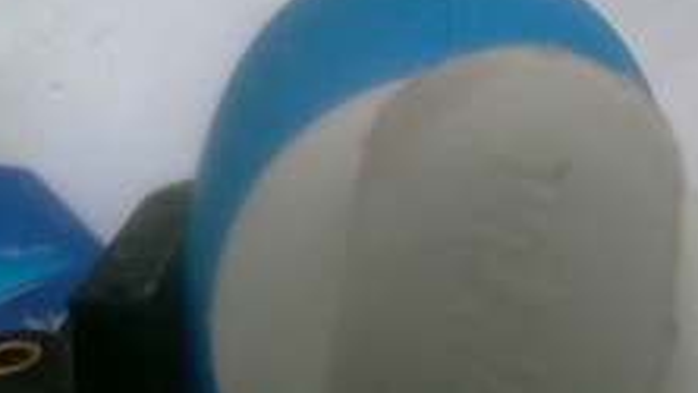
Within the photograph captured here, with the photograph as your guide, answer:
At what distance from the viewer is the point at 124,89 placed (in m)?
0.434

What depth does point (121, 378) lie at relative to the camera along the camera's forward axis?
0.246ft

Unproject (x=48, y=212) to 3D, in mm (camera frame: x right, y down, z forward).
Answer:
(-183, 10, 412)

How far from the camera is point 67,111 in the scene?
43.8 cm

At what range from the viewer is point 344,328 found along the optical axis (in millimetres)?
60

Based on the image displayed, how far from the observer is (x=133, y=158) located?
43.3 centimetres

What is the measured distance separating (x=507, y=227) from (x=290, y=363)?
2.3cm

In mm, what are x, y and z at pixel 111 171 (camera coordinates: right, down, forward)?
(-152, -16, 435)

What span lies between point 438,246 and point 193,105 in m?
0.389

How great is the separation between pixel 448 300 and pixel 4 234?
13.44 inches

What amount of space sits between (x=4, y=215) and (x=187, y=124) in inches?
4.73

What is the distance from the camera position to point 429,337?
6.0 centimetres

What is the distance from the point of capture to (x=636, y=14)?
39.8 centimetres

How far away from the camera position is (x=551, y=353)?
60 mm

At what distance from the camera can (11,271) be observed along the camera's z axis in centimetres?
32.1

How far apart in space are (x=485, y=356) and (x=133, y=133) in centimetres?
40.5

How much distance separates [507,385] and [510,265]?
1.1 cm

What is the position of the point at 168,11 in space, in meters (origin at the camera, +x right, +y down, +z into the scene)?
(-0.115, -0.117, 0.430)
